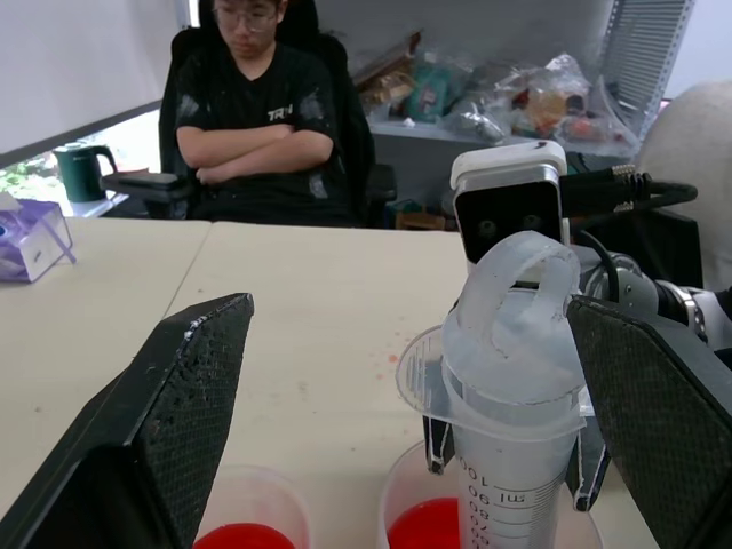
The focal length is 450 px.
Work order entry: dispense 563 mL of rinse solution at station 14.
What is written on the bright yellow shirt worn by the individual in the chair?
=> The shirt is not bright yellow; it is black, with small light-coloured lettering on the chest.
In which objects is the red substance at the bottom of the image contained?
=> In the translucent cups
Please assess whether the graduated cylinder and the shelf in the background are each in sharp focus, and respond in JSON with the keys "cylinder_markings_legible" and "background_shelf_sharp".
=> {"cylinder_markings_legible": true, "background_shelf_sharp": false}
For the log: distance between the surface at column 650, row 187 and the person at column 268, row 114? Round it. Spell it out.
=> One hundred three centimetres.
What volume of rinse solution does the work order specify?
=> The work order specifies 563 mL of rinse solution.
